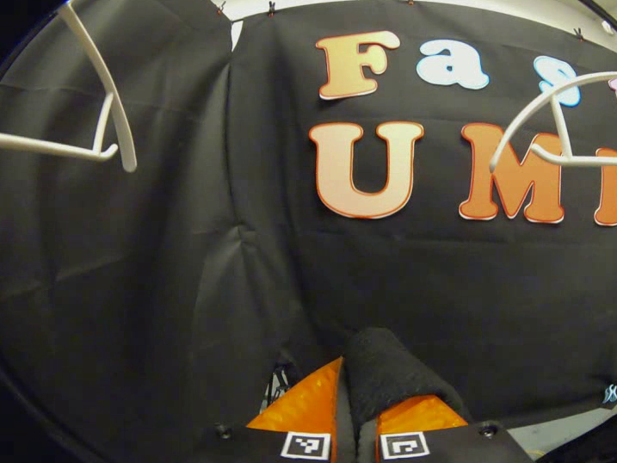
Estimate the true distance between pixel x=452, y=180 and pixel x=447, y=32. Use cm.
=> approx. 62.6cm
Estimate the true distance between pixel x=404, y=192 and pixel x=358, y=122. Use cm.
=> approx. 28.7cm
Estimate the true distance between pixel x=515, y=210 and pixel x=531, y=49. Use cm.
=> approx. 72.0cm
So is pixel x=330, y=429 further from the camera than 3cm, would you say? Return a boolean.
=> true
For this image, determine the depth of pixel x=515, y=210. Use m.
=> approx. 0.651m
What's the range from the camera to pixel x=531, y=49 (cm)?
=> approx. 52.1cm
